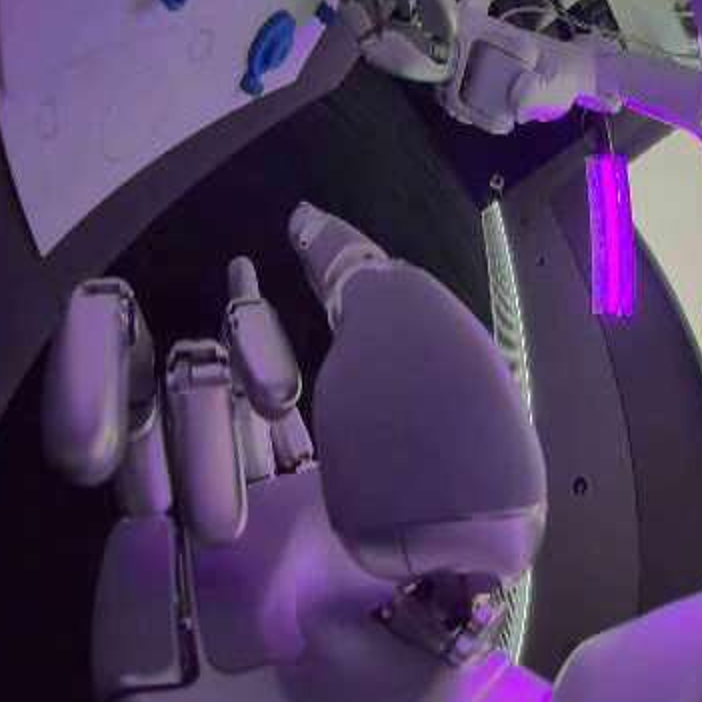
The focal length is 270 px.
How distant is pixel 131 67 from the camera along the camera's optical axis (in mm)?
81

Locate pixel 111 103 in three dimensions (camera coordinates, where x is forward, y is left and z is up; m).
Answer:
(0.086, 0.135, 0.111)

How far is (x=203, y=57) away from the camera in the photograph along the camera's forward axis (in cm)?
12.9

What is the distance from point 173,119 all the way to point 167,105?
0.020 m

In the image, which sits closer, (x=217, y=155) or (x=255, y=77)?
(x=255, y=77)

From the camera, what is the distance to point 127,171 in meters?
0.141

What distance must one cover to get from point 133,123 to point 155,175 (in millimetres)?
94

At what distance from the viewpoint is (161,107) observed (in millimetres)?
130

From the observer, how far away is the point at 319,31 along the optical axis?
0.258 metres

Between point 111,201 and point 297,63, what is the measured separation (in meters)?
0.297

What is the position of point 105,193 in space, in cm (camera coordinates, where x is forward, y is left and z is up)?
(13.1, 18.1, 9.0)

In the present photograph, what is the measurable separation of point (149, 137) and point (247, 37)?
0.110m

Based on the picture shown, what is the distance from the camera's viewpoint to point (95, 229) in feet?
0.494

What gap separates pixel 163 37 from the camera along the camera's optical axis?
0.086 meters

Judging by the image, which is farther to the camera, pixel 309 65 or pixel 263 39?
pixel 309 65

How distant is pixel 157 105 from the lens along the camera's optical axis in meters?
0.124

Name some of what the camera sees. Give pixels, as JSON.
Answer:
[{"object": "board", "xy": [109, 15]}]

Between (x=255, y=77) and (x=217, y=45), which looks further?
(x=255, y=77)
